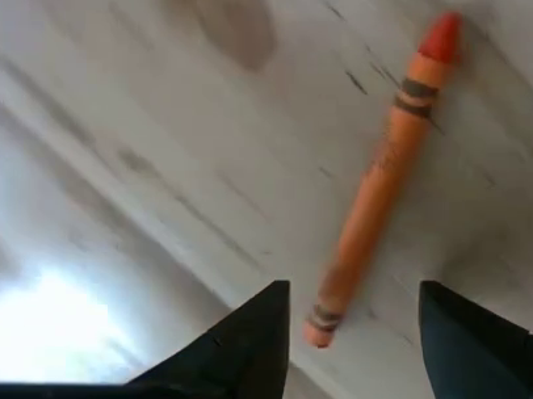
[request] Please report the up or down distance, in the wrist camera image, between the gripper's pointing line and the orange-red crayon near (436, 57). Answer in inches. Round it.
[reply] up: 2
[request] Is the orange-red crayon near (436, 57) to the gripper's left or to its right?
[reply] right
